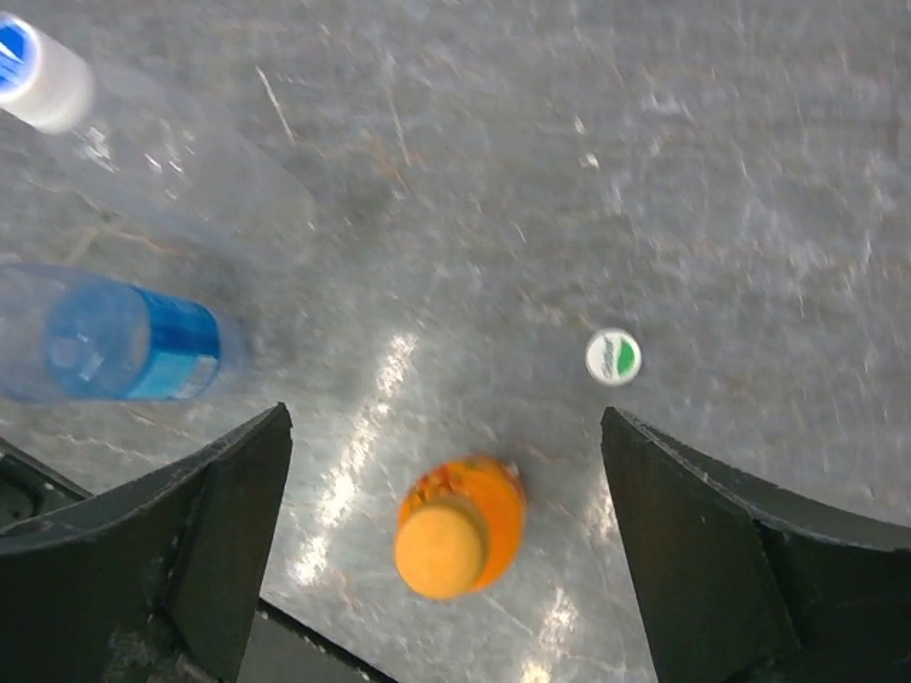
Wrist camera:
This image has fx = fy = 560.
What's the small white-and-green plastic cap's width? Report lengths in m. 0.032
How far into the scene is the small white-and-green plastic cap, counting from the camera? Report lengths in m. 0.331
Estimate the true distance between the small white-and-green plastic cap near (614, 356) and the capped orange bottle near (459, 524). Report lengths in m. 0.155
